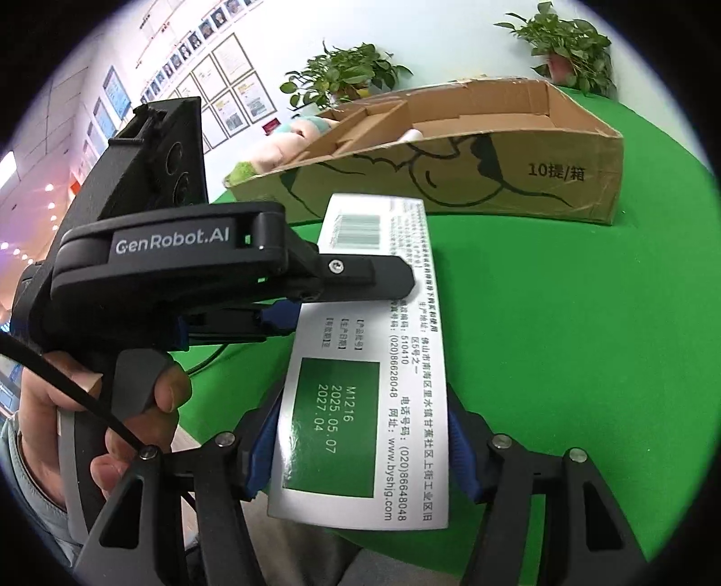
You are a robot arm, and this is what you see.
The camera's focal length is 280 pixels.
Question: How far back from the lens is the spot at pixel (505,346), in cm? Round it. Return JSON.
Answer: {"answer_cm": 13}

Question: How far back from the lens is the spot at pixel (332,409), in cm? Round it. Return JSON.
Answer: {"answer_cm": 9}

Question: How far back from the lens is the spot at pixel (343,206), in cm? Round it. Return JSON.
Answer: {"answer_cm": 16}

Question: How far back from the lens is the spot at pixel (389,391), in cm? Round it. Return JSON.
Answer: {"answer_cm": 10}

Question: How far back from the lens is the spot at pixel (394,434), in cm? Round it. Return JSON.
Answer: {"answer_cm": 9}

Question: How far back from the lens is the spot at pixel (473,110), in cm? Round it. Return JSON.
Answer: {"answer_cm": 35}

